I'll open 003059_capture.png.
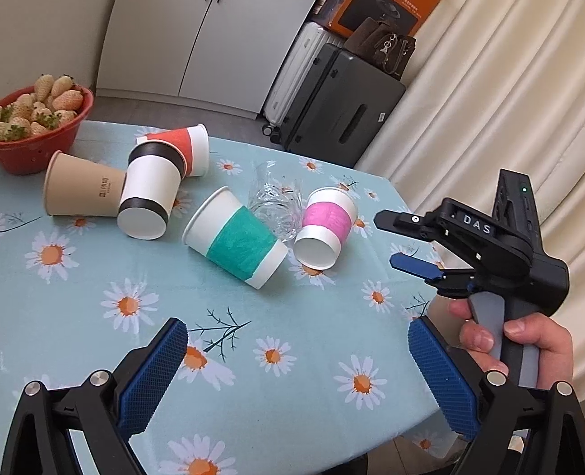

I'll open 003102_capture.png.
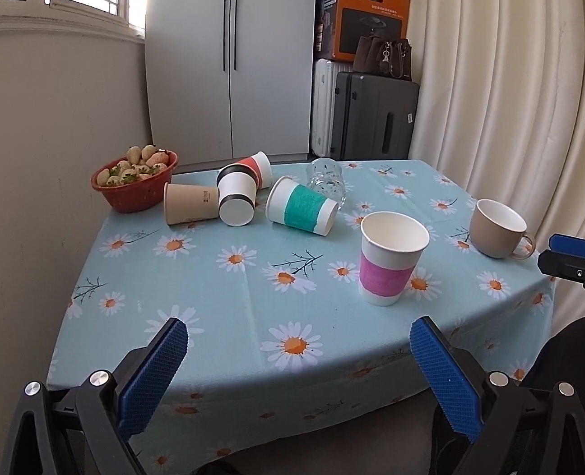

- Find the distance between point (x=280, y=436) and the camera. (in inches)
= 14
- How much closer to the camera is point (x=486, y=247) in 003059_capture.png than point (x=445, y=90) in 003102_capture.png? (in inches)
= 36
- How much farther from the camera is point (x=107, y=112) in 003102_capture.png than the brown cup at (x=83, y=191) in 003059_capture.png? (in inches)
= 27
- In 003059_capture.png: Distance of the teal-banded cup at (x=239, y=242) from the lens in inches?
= 10
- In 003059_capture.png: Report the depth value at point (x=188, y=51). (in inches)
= 45
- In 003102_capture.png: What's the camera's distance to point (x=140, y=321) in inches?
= 11
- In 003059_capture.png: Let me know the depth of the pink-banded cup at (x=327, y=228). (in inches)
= 13
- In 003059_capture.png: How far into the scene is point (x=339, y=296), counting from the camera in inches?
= 13
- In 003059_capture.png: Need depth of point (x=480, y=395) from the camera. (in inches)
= 2
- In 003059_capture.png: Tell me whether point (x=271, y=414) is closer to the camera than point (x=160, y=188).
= yes
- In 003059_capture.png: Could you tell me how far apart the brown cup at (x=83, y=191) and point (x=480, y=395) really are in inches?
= 13
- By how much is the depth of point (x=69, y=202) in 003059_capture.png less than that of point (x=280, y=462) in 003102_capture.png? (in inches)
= 10
